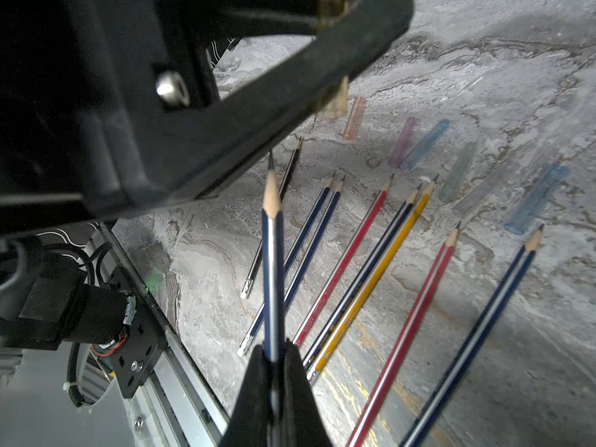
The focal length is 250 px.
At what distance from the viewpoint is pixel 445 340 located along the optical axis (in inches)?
6.48

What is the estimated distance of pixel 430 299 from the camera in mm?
176

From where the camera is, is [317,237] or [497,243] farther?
[317,237]

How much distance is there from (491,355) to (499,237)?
6.9cm

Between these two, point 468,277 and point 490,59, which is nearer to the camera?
point 468,277

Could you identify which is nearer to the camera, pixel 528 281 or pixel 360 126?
pixel 528 281

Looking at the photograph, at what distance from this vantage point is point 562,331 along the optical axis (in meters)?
0.143

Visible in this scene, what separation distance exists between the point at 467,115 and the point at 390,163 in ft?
0.222

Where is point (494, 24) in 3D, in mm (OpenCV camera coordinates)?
(180, -172, 240)

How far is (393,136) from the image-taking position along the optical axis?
245 millimetres

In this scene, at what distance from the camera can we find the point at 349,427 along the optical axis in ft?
0.556

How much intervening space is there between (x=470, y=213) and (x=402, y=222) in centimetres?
4.4

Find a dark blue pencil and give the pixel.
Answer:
[270, 240]

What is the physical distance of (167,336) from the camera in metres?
0.287

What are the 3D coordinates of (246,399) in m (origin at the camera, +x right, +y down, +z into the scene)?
(-0.013, 0.042, 0.064)

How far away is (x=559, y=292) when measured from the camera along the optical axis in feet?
0.490

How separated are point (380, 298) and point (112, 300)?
0.323 m

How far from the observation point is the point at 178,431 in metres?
0.234
